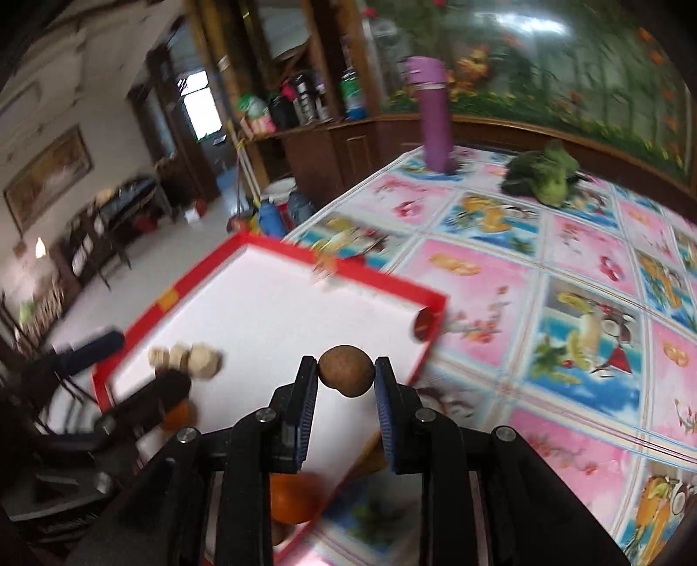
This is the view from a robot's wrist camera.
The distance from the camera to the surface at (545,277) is 21.6 cm.
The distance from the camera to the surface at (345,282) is 25.4 cm.
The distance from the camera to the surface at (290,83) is 135.8 cm.
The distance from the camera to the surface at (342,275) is 25.2 cm.
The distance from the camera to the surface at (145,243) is 277.2 cm.
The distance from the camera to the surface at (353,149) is 131.3 cm.
